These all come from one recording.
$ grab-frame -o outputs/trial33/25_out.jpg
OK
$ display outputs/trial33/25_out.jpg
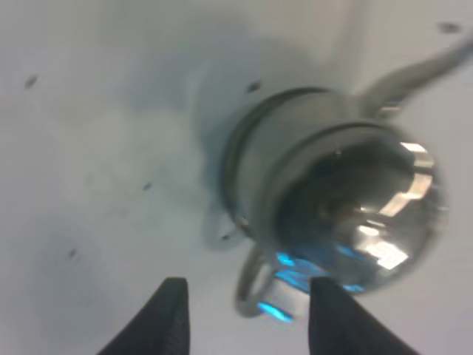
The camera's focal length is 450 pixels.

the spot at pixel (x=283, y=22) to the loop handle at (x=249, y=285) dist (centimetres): 15.9
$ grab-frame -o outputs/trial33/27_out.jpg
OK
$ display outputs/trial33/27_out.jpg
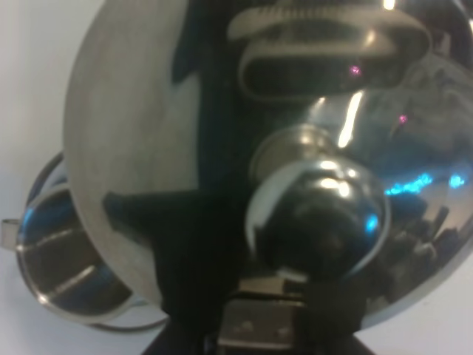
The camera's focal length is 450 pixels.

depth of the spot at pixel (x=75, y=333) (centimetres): 24.5
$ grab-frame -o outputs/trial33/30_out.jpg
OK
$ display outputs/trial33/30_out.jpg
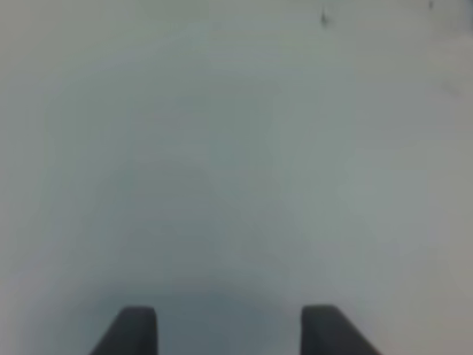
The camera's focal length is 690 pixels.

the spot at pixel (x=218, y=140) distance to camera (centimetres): 38.9
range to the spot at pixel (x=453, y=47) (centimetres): 42.9
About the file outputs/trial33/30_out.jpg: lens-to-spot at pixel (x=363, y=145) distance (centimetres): 39.4
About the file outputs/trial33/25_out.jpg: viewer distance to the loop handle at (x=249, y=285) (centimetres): 28.5
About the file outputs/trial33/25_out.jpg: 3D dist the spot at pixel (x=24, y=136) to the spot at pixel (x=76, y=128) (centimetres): 2.8
